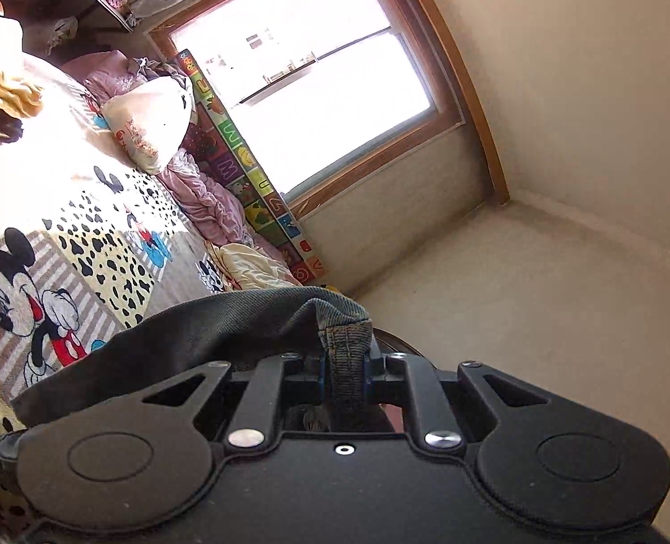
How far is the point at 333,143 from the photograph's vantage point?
6.626ft

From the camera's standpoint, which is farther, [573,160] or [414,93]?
[414,93]

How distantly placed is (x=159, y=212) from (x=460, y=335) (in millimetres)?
1528

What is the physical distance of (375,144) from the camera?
2.070 metres

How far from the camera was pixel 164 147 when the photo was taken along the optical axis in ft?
3.647

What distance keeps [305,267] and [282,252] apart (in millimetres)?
186

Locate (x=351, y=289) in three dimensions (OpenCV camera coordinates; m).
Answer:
(0.117, 0.124, 2.387)

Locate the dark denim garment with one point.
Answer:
[236, 329]

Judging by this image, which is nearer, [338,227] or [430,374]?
[430,374]

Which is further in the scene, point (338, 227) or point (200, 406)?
point (338, 227)

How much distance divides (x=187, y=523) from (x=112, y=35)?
2207 millimetres

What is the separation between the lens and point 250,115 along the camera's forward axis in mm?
1767

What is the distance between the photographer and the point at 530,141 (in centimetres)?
171.3

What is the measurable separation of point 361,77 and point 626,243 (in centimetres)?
193.3

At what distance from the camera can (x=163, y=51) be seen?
1379mm

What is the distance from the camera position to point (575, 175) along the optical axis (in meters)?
1.513

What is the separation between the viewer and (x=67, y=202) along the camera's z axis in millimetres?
525

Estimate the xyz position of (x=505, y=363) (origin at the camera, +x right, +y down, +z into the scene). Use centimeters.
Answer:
(79.7, 43.7, 138.2)
